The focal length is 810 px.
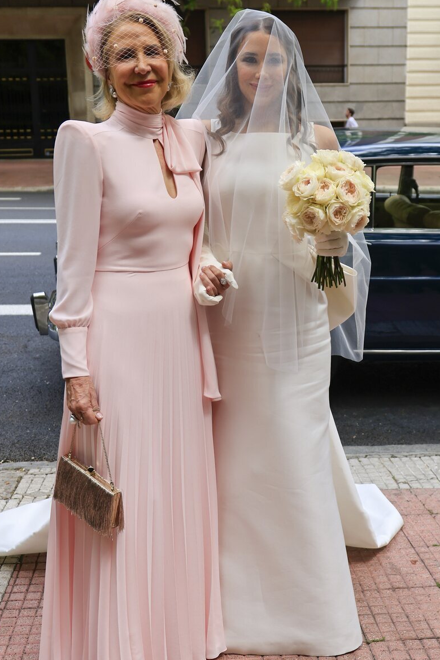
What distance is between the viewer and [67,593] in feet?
9.18

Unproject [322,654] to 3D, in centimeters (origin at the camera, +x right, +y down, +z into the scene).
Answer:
(38, 122, 301)

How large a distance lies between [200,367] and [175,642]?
0.96m

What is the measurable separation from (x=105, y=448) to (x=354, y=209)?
115 cm

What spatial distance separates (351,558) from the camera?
3.72 m

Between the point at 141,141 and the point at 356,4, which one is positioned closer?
the point at 141,141

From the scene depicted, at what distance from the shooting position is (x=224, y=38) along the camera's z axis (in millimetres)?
2951

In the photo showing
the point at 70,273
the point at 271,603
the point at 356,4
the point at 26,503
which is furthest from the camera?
the point at 356,4

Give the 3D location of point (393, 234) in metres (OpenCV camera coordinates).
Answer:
(1.20, -0.66, 5.59)

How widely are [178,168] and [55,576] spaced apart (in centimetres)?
147

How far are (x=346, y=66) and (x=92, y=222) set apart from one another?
908 inches

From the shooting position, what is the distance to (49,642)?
281 centimetres

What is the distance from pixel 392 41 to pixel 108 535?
24.1 metres

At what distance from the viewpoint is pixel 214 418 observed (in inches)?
121

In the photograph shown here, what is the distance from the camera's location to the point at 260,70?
2.83 m

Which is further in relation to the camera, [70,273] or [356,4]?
[356,4]

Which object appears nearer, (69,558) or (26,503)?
(69,558)

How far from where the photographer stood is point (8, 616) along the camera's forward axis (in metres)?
3.30

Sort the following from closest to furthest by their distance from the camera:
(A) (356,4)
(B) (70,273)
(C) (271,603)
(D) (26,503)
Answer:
1. (B) (70,273)
2. (C) (271,603)
3. (D) (26,503)
4. (A) (356,4)

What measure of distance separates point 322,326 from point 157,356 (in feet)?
2.36

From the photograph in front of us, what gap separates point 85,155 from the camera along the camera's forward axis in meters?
2.51

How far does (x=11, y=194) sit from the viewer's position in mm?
18255

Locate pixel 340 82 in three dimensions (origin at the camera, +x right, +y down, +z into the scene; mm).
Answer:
(3584, -7363, 24149)
